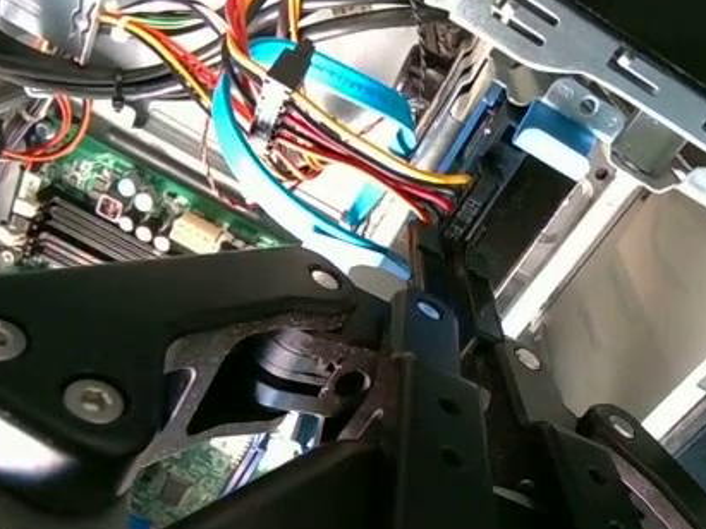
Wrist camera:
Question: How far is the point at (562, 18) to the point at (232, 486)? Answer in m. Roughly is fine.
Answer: About 0.34 meters apart.

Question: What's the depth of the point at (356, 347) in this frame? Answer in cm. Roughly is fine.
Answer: Depth: 11 centimeters.

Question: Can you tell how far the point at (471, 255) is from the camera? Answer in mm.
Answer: About 158 millimeters from the camera.

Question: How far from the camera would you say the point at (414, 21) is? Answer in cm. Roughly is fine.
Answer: It's 23 centimeters away.

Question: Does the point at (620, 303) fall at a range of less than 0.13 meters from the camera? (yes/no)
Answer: no

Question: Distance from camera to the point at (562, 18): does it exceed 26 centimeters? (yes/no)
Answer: no

